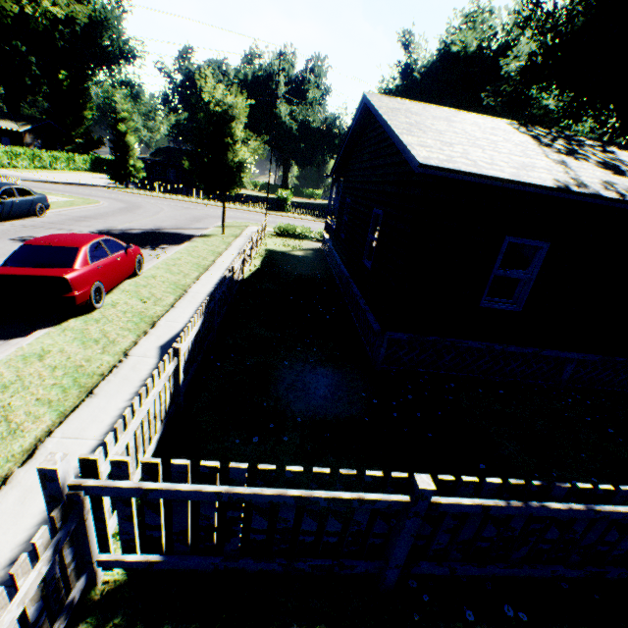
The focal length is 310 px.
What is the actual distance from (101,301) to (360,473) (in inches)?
304

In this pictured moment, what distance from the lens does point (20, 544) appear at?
3242 millimetres

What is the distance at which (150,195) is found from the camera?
110 ft

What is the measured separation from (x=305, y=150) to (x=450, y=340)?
166 feet

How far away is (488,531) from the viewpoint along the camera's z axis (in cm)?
329

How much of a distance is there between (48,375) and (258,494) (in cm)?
513

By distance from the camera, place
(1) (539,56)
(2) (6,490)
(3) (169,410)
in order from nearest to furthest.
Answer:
(2) (6,490) < (3) (169,410) < (1) (539,56)

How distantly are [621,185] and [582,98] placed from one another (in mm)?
22969

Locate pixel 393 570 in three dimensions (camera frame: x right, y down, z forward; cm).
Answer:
(83, 267, 326)

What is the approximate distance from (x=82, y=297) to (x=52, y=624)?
6469 mm

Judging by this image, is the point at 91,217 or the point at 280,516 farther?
the point at 91,217

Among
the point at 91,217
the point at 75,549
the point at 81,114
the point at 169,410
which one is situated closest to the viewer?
the point at 75,549

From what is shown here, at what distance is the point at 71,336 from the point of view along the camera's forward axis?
6855 mm

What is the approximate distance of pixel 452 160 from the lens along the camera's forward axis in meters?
5.13

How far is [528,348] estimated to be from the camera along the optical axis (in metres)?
7.62

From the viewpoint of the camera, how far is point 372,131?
10.5 metres

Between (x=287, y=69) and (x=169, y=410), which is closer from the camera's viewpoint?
(x=169, y=410)

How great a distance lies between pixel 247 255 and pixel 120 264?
5.18 meters

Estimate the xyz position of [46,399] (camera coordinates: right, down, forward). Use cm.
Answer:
(-432, 139, 507)

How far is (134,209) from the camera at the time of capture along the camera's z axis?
24.1 m

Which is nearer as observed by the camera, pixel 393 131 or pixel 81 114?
pixel 393 131

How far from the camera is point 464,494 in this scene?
9.95 feet

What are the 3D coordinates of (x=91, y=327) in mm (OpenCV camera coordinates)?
(-5181, 309, 7320)
